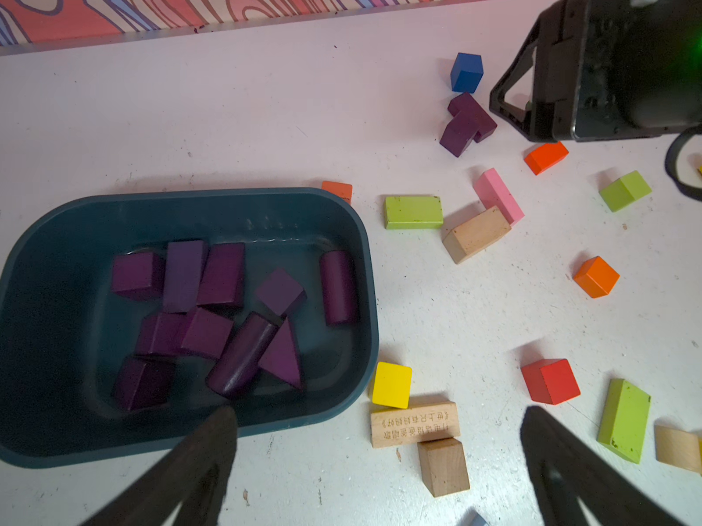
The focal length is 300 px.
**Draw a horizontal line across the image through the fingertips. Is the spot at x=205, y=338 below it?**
no

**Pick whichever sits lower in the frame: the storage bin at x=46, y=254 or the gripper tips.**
the gripper tips

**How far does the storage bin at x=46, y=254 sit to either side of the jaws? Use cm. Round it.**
left 24 cm

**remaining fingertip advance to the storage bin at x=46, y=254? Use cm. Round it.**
13 cm

